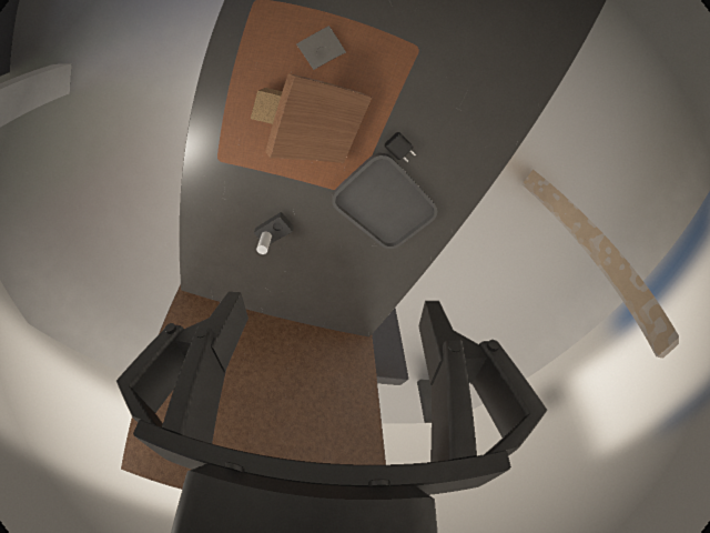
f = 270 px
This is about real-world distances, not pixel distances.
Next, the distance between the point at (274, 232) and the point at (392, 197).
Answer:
About 26.9 centimeters.
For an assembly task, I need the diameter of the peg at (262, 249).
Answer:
About 2.3 centimeters.
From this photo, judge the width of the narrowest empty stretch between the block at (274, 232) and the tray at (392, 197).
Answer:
About 10.9 centimeters.
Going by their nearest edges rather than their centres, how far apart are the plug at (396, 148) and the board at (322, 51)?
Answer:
About 17.8 centimeters.
